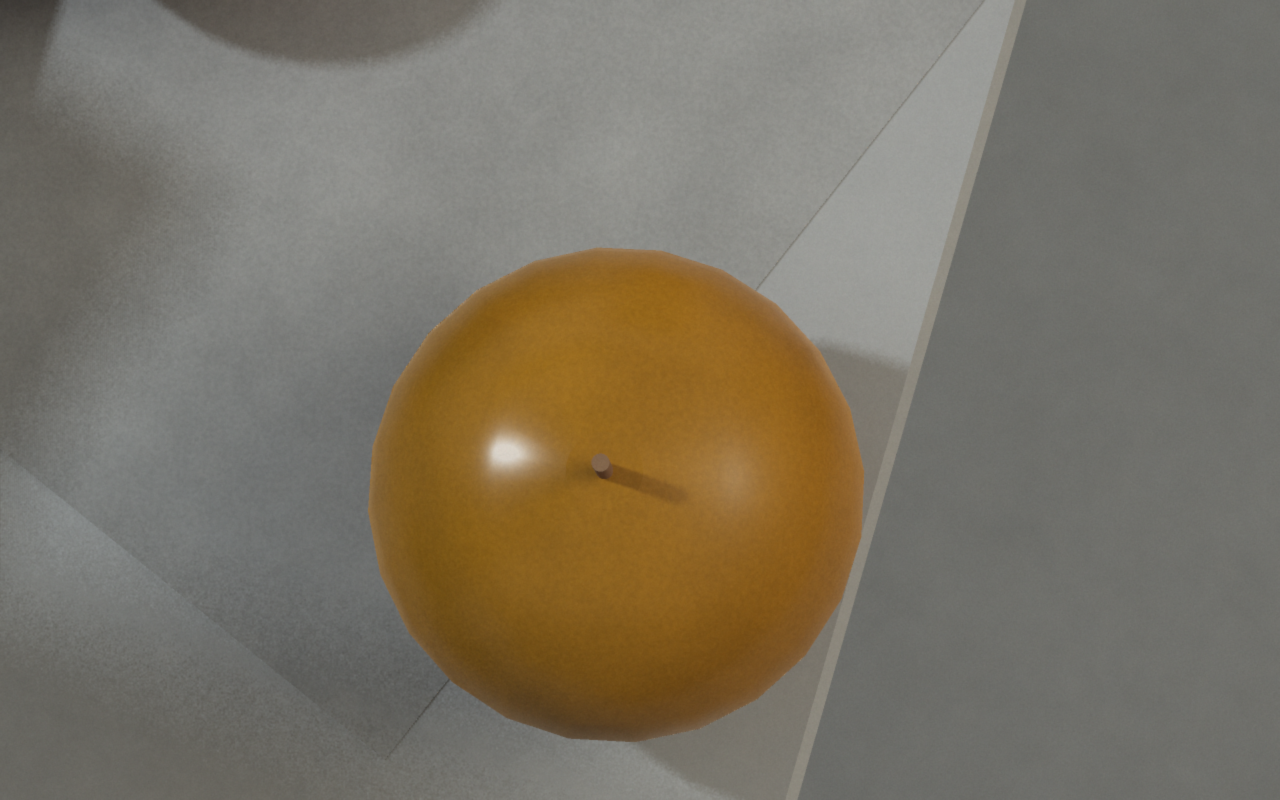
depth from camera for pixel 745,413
Around 0.364 m
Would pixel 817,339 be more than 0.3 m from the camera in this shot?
Yes
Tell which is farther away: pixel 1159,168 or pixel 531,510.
Pixel 1159,168
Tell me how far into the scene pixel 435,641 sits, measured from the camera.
Around 0.376 m
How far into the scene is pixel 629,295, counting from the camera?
Around 0.370 m
